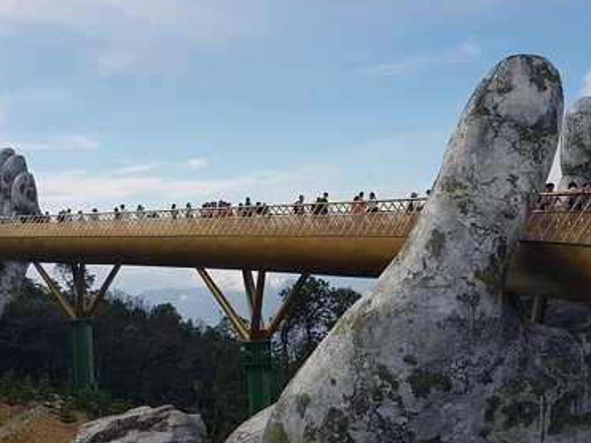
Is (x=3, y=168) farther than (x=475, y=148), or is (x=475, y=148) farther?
(x=3, y=168)

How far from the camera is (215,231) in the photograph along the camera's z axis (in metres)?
26.6

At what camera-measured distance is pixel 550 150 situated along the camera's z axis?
55.2ft

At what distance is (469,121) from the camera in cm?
1701

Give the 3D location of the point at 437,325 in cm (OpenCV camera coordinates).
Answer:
(273, 201, 1576)

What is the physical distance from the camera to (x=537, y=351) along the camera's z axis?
1656cm

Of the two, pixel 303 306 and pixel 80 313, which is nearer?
pixel 80 313

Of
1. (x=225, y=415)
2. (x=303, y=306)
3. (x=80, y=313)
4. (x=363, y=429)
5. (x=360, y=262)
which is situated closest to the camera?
(x=363, y=429)

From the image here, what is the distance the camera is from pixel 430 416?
1569 cm

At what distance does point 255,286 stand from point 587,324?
11.8m

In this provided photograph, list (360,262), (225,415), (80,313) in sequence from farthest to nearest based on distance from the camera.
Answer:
1. (225,415)
2. (80,313)
3. (360,262)

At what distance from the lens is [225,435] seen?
1605 inches

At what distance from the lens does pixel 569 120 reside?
21.0 metres

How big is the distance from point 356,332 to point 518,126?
5292 mm

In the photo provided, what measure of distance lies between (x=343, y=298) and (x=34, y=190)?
1993 cm

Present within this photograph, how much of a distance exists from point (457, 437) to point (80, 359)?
23661 millimetres

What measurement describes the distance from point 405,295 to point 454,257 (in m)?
1.22

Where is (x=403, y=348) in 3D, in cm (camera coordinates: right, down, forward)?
(209, 245, 1582)

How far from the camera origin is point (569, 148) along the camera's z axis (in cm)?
2096

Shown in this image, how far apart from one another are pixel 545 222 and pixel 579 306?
168 inches

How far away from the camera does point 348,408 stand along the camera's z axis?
15838mm

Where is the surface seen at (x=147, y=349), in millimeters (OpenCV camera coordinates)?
(-8625, 7483, 48078)

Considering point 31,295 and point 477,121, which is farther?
point 31,295
